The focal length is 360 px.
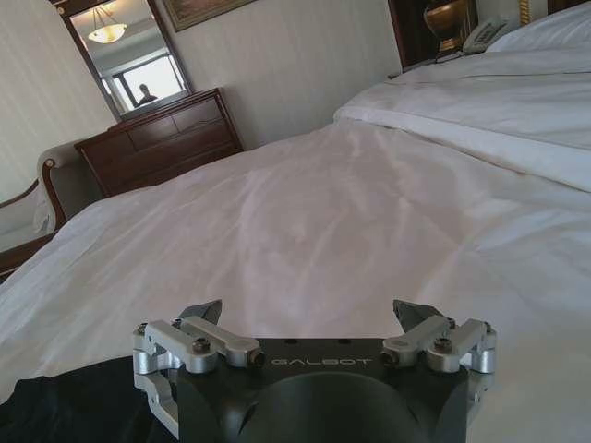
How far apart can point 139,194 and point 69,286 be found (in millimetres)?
622

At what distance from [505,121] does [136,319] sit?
0.58 m

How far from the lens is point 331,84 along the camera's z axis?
3.17 m

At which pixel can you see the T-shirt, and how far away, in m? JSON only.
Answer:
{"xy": [74, 406], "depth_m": 0.361}

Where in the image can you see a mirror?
[138,55]

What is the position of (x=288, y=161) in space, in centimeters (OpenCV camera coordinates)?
(-0.7, -16.0, 90.5)

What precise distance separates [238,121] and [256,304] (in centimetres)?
298.4

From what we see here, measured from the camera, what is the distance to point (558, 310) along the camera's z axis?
0.27m

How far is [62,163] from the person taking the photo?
2.53 m

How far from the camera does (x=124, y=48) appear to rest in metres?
2.87

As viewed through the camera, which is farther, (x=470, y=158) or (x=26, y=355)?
(x=470, y=158)

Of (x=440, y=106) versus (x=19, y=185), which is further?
(x=19, y=185)

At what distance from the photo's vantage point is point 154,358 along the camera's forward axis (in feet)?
0.53

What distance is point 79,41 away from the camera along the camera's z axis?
280.6 cm

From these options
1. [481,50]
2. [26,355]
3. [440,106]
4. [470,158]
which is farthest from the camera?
[481,50]

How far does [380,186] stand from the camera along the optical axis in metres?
0.59

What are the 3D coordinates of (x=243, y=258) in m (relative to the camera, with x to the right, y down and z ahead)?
(-0.070, 0.049, 0.528)

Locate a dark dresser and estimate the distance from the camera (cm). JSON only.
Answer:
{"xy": [161, 138], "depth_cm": 273.2}

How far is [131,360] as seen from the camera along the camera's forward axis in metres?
0.40

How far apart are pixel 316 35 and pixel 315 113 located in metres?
0.64
